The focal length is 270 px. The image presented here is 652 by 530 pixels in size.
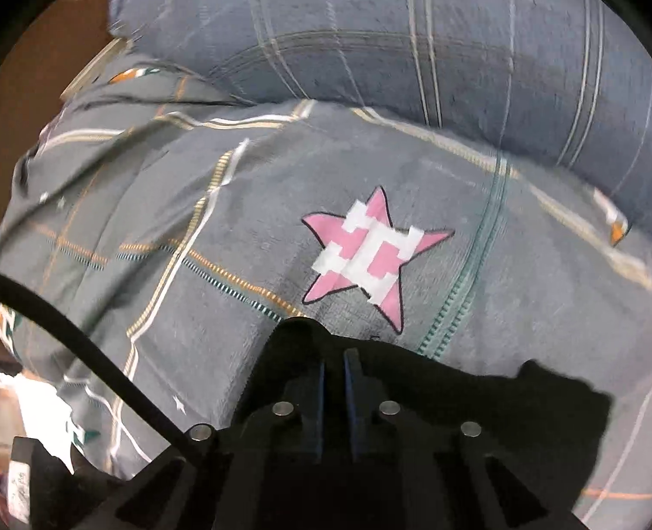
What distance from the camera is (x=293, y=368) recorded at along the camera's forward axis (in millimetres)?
124

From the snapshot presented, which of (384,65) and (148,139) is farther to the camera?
(148,139)

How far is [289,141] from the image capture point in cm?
21.2

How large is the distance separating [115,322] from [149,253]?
75mm

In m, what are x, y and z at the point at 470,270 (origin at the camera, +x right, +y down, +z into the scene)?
(0.087, 0.002, 0.142)

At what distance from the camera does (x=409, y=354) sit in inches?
4.82

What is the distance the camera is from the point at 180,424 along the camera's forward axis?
14.4 cm

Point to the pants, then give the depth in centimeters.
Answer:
[483,403], 10.2 centimeters

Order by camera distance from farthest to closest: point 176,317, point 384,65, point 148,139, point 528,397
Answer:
1. point 148,139
2. point 384,65
3. point 176,317
4. point 528,397

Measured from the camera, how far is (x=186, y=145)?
0.797 feet

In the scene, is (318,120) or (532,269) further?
(318,120)

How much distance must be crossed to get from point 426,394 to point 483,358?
0.139ft

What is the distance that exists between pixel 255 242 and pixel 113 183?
0.725 feet

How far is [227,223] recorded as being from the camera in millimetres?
190

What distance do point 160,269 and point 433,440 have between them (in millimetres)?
224

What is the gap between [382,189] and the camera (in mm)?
179

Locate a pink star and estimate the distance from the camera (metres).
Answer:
(368, 257), 0.159 metres

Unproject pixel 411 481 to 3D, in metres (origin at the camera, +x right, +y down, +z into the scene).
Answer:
(0.020, 0.050, 0.044)

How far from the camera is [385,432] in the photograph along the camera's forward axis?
0.211 ft

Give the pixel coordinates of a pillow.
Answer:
(376, 46)
